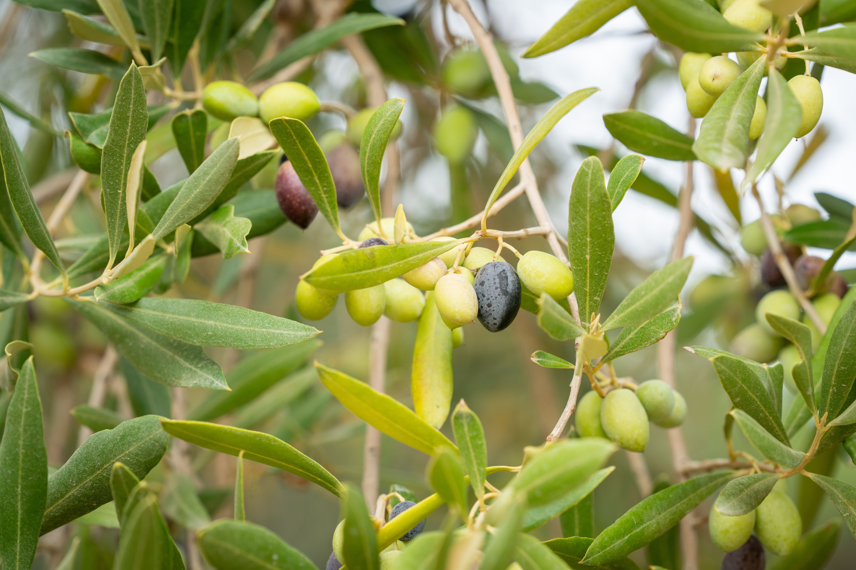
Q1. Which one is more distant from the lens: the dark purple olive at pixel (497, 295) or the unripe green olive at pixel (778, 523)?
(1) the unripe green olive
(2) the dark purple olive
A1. 1

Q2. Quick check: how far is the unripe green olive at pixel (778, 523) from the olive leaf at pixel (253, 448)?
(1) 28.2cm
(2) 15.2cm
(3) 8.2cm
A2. 2

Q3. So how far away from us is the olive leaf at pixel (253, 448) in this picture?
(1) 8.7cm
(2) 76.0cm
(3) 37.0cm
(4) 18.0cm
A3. 4

